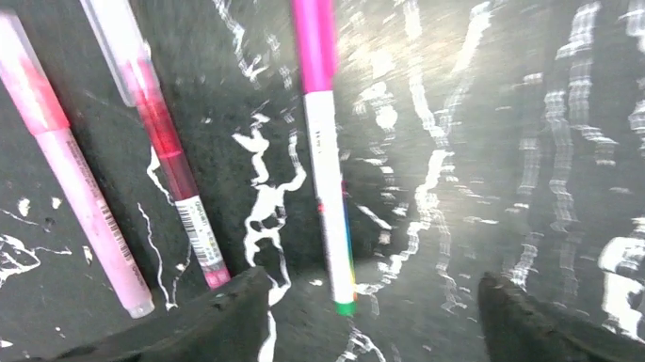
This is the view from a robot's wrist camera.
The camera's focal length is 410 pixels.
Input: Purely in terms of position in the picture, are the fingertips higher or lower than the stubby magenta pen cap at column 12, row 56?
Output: lower
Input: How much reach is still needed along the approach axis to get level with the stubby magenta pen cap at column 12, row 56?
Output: roughly 51 mm
